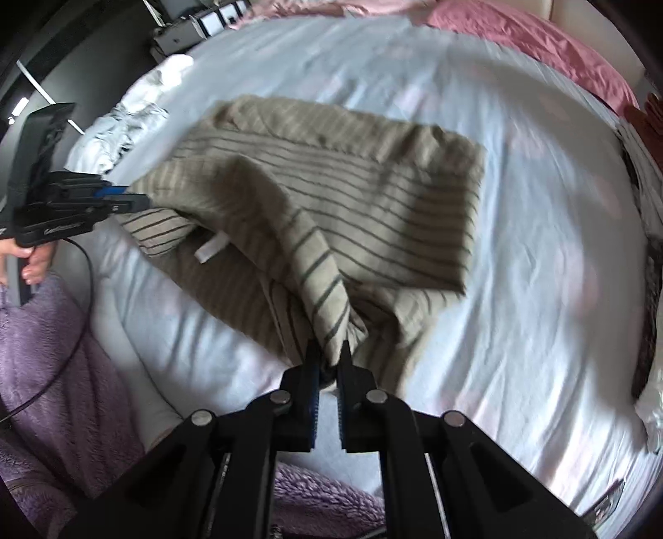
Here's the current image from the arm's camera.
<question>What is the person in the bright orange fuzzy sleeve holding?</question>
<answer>The fuzzy sleeve is purple, not orange, and the person is holding a black gripper-like device.</answer>
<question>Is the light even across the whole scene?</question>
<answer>No, there are bright patches and shadows.</answer>
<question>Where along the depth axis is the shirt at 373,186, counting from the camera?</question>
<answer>19.7 cm.</answer>
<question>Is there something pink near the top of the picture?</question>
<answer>Yes, pink fabric.</answer>
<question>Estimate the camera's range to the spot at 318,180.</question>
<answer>20.5 cm.</answer>
